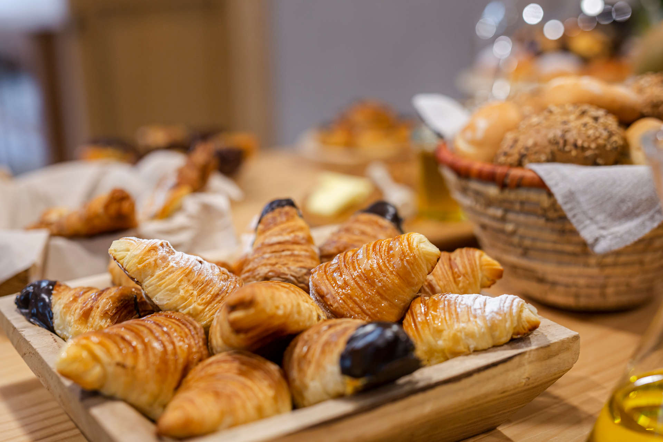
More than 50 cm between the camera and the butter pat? Yes.
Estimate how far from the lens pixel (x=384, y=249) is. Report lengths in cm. 52 cm.
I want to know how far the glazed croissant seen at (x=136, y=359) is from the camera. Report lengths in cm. 47 cm.
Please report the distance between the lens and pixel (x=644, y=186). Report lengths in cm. 63 cm.
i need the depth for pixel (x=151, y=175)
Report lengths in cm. 103 cm.
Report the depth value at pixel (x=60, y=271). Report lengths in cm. 73 cm.
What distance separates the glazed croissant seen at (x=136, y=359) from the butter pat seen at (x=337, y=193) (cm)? 52 cm.
